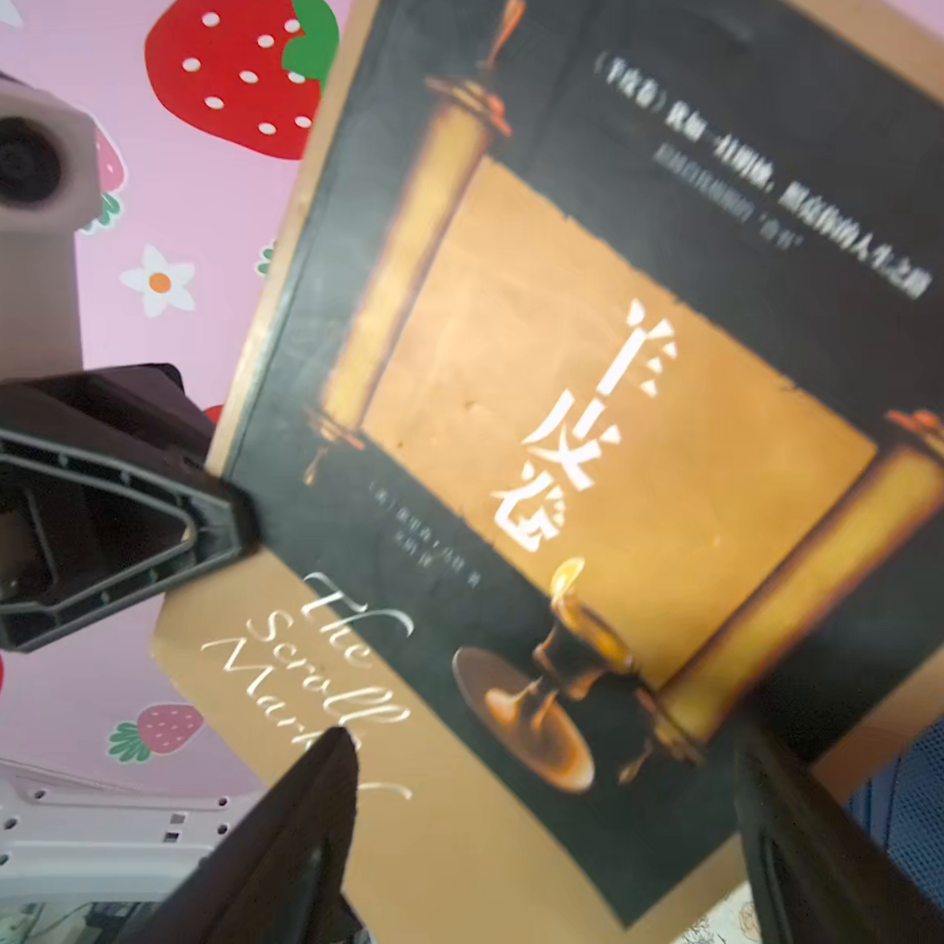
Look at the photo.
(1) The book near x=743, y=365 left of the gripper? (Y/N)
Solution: N
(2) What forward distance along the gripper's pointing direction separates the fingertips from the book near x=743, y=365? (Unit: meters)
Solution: 0.020
